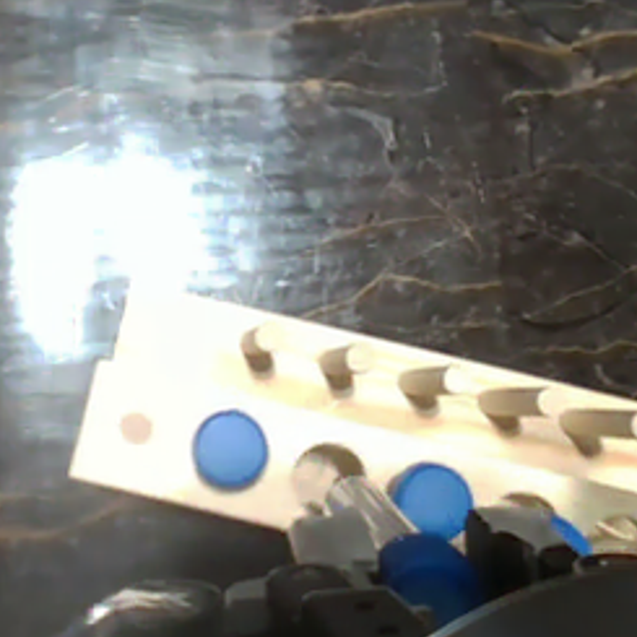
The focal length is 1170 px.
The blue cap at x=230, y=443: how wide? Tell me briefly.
About 1.9 centimeters across.
